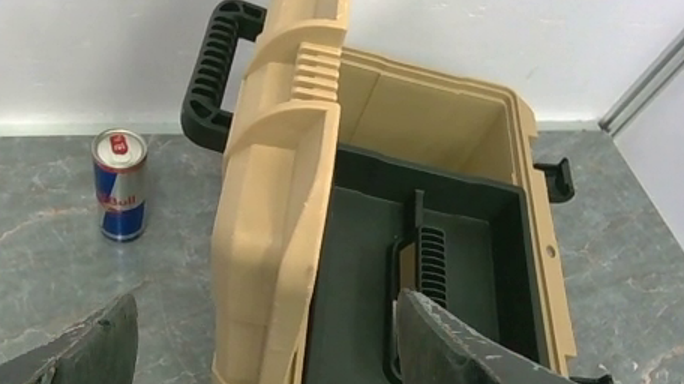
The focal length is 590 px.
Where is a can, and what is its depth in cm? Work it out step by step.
Location: (120, 185)
Edges: (95, 185), (144, 185)
Span in the image = 144 − 95 = 49 px
Real span ≈ 4.8 cm
Depth = focal length × real span ÷ span in the image = 590 × 4.8 ÷ 49 = 57.8 cm
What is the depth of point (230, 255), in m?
0.232
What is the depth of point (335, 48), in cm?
27.4
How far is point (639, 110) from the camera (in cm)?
93.7
